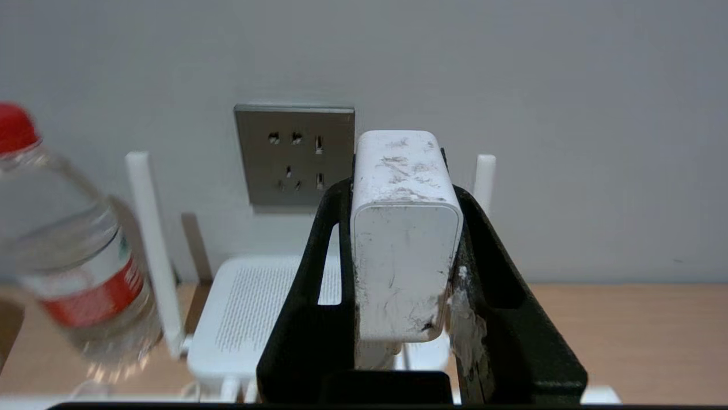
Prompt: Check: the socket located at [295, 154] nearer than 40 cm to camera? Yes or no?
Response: yes

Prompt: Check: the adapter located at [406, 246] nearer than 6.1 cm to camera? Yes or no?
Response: no

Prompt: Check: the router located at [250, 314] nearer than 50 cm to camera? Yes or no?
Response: yes

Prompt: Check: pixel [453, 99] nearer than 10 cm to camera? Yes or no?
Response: no

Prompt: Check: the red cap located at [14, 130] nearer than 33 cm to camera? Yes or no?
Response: yes

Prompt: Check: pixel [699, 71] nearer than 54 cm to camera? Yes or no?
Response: yes

